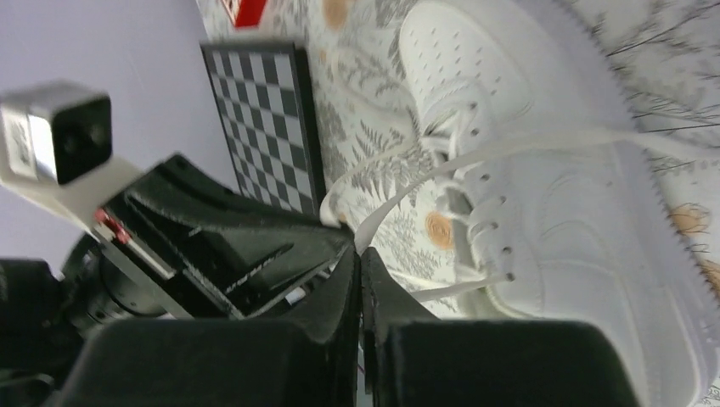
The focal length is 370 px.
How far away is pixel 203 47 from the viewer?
1.986ft

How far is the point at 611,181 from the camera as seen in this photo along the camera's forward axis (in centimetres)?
19.9

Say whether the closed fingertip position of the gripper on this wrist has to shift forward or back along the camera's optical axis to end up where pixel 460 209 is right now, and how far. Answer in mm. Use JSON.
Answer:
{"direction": "forward", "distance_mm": 72}

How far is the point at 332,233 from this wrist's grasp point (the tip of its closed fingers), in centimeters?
6.6

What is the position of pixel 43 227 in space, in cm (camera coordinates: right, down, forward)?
(-53.3, 3.3, 60.4)

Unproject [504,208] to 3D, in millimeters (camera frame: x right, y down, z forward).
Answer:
(84, 0, 218)

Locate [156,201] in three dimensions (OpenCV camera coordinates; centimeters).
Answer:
(-10.8, -0.3, 19.0)

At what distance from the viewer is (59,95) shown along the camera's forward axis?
0.178m

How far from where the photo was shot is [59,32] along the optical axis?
1.921 ft

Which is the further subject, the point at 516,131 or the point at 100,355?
the point at 516,131

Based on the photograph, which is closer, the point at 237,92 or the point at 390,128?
the point at 390,128

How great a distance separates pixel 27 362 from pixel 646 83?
1.252 feet

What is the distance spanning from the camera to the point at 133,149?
668 millimetres

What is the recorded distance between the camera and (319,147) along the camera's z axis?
1.536ft

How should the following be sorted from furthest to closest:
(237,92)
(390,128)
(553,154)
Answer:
(237,92) > (390,128) > (553,154)

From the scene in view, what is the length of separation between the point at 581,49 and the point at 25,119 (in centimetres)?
27.8

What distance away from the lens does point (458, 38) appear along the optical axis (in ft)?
0.658

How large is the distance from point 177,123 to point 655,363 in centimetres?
76.7

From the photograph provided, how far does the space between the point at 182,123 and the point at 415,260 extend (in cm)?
56.0

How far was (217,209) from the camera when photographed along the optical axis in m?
0.208

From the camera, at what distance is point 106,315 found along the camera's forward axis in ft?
0.721

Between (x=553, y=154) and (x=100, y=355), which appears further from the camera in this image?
(x=553, y=154)

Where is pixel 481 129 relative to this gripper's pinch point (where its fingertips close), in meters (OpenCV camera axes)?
(0.067, -0.062, 0.056)

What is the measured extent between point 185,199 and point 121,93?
0.586 meters

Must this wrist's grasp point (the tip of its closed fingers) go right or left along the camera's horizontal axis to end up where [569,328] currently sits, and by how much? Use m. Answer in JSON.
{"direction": "right", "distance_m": 0.020}

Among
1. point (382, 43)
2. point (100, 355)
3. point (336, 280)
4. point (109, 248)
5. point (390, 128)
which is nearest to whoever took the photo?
point (100, 355)

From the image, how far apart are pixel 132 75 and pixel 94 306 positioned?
22.91 inches
